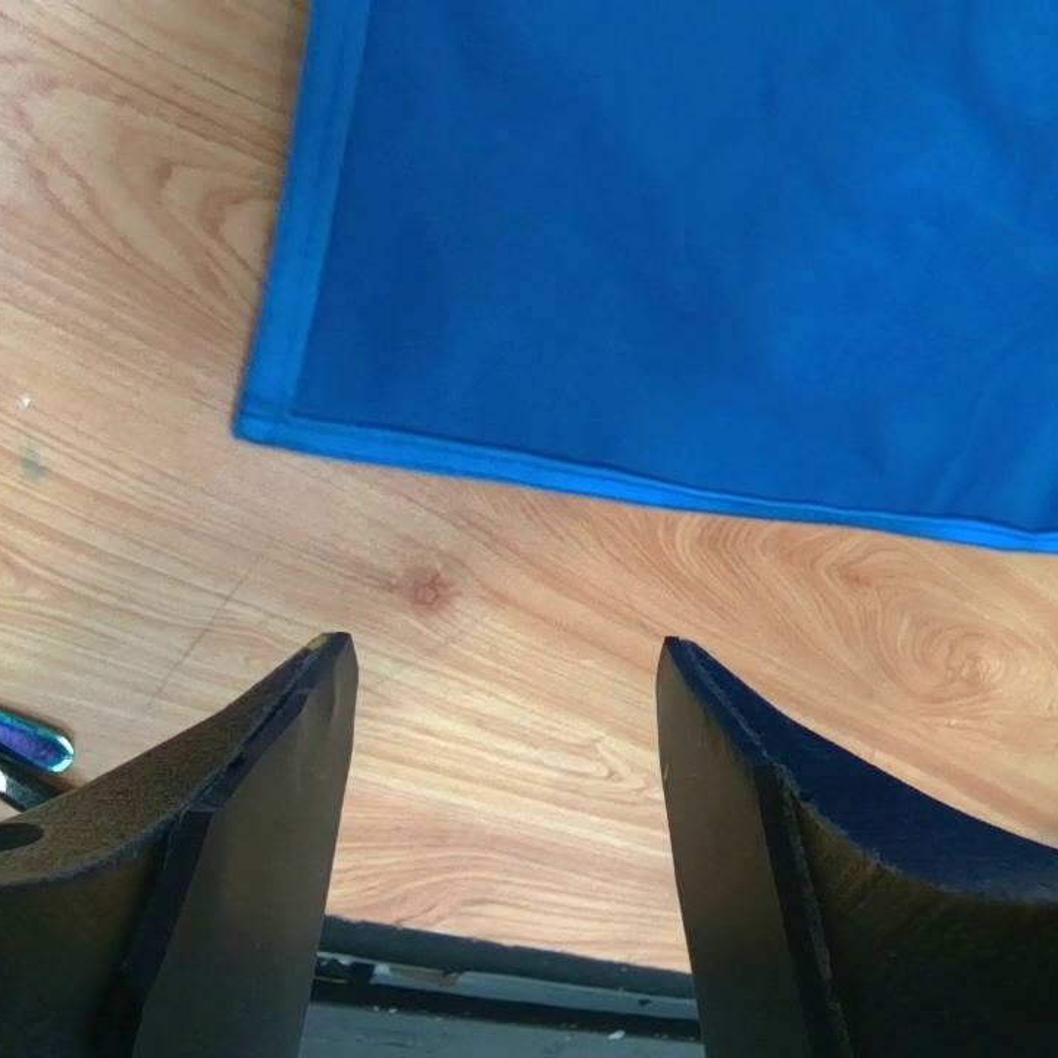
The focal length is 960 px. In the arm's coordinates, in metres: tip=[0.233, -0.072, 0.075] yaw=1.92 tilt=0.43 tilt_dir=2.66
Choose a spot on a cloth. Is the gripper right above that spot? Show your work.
Cloth: pixel (957, 269)
Where the gripper would land: (403, 452)
Offset right in the picture: about 0.136 m
Offset up in the picture: about 0.027 m
Picture right, in the arm's axes = (cos(yaw), sin(yaw)) = (cos(1.92), sin(1.92)) = (-0.342, 0.940)
Picture up, in the arm's axes = (-sin(yaw), cos(yaw)) = (-0.940, -0.342)
Move = offset right * picture right + offset up * picture up = 0.136 * (-0.342, 0.940) + 0.027 * (-0.940, -0.342) = (-0.072, 0.119) m
Goal = tip + move = (0.233, -0.072) + (-0.072, 0.119) = (0.161, 0.047) m
Distance to move = sqrt((-0.072)^2 + 0.119^2) = 0.139 m
Lined up (within 0.02 m)? 0.139 >= 0.02, so no
